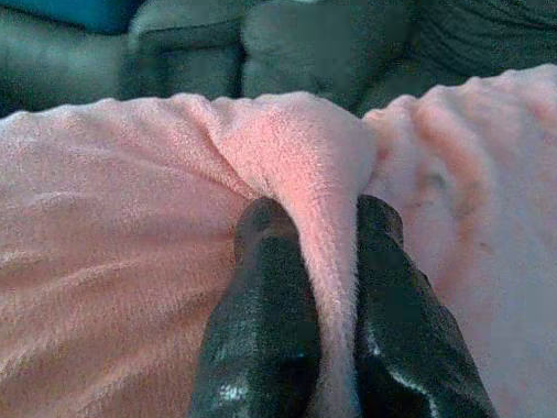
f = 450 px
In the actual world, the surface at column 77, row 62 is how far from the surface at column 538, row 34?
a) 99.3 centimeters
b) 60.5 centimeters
a
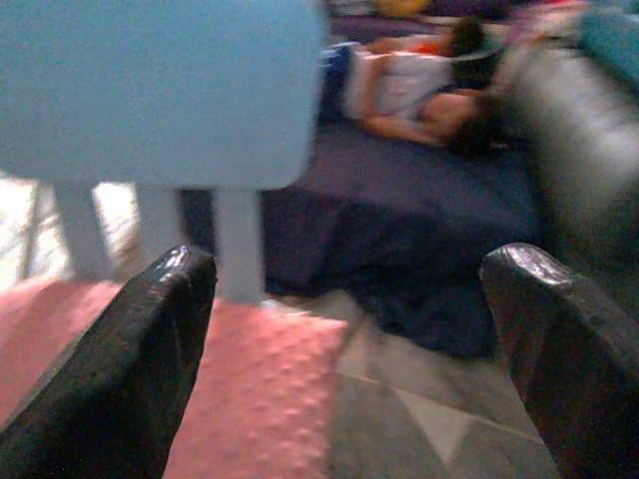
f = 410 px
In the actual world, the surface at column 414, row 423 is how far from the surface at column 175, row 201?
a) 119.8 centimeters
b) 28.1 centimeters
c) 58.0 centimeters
c
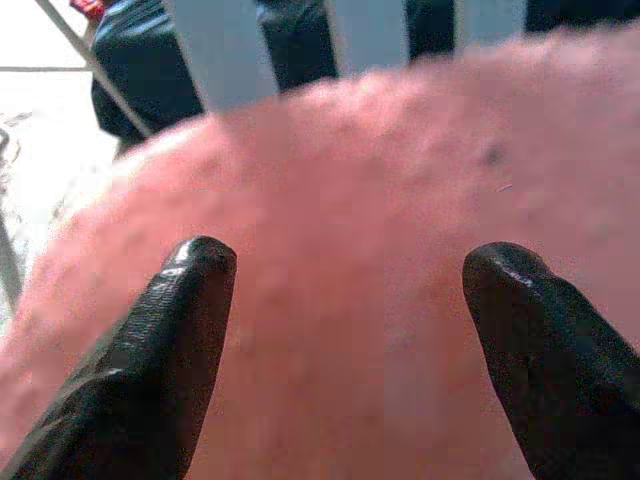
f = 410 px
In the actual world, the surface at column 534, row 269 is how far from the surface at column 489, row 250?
1.4 centimeters
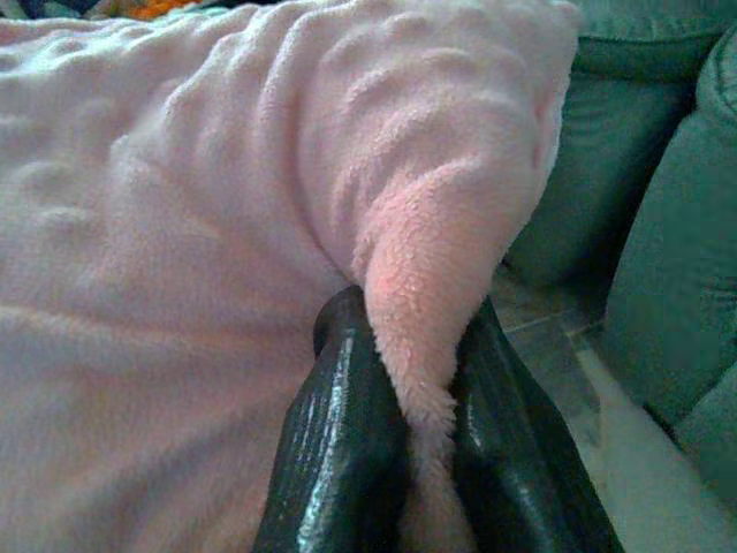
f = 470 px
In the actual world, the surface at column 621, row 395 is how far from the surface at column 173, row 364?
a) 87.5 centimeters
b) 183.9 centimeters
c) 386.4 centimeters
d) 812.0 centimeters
a
